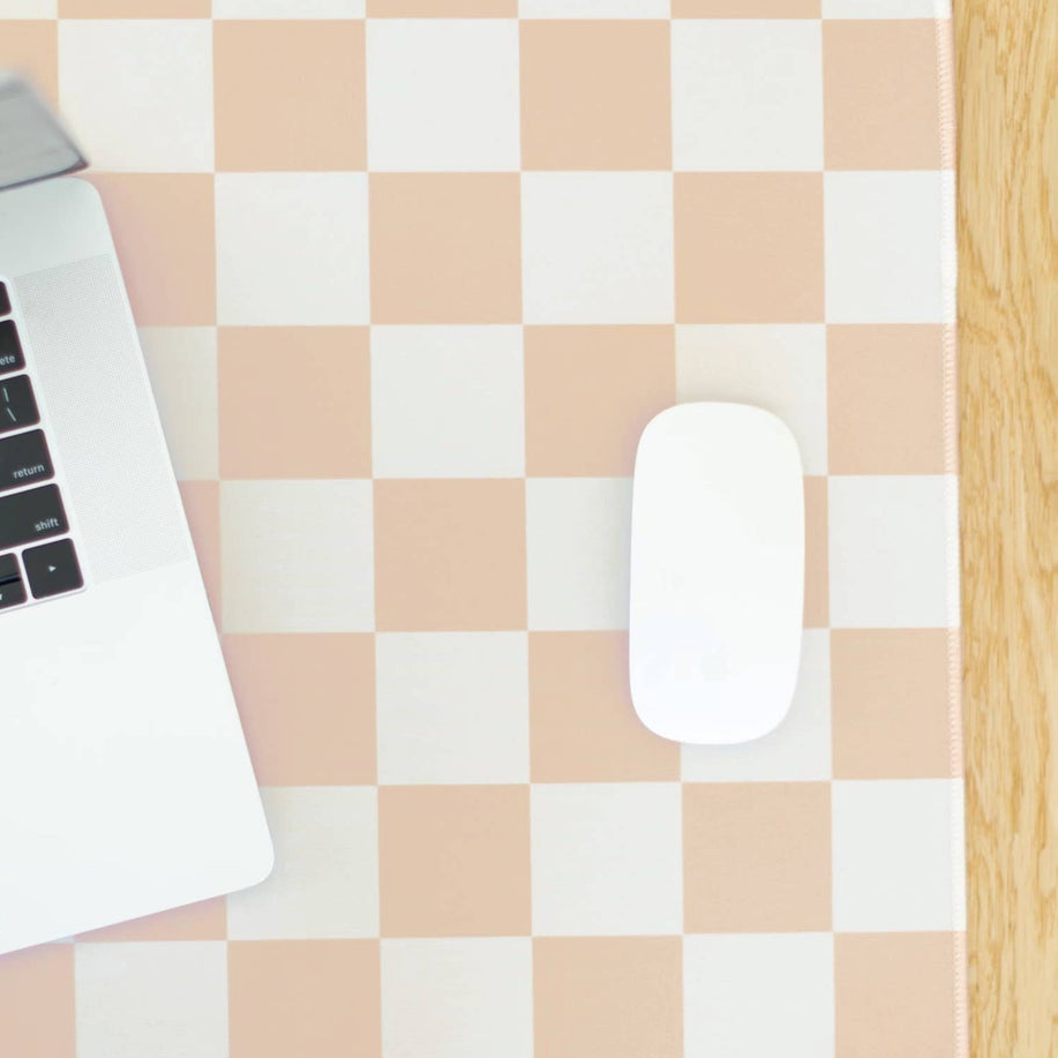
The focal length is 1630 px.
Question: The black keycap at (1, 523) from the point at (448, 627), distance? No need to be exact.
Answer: About 153 millimeters.

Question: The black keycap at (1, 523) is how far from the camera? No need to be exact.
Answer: About 524 millimeters.

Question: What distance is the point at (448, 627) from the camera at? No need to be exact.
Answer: About 565 millimeters.

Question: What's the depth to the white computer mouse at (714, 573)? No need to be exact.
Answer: About 540 millimeters.

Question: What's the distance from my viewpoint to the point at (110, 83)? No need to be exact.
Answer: About 558 millimeters.

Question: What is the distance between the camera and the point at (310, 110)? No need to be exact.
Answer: About 562 millimeters.

